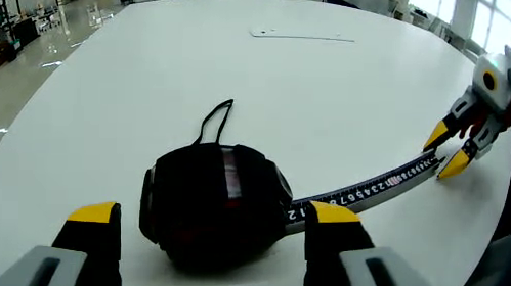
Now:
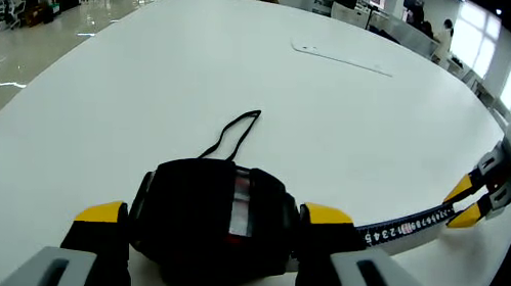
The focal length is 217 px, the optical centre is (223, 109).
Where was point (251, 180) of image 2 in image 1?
[235, 154]
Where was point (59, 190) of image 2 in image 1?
[67, 214]
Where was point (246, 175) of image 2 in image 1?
[230, 151]
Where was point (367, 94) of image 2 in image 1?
[331, 63]
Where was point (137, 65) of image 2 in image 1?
[110, 83]
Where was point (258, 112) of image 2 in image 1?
[231, 101]
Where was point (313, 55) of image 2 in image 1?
[274, 37]
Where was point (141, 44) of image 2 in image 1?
[109, 62]
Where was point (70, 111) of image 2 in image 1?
[57, 140]
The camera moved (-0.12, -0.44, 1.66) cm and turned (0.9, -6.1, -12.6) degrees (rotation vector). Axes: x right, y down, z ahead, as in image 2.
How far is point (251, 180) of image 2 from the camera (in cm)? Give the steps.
Match in image 1: (235, 154)
Lens distortion: small
Corrected for the turn = (235, 154) rotated by (-0.9, 6.1, 12.6) degrees = (248, 162)
Parallax in y = 162 − 180 = -18 px
Pixels from centre = 162 − 109 = 53 px
Depth = (focal length × move down − pixels from centre × move ahead) ÷ parallax = (217 × (-0.44) − 53 × 1.66) ÷ (-18) = (-95.48 − 87.98) ÷ (-18) = -183.46 ÷ (-18) = 10.2 cm
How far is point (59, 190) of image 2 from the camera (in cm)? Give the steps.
Match in image 1: (67, 214)
Lens distortion: too large to triangulate
Estimated depth ≈ 13.8 cm
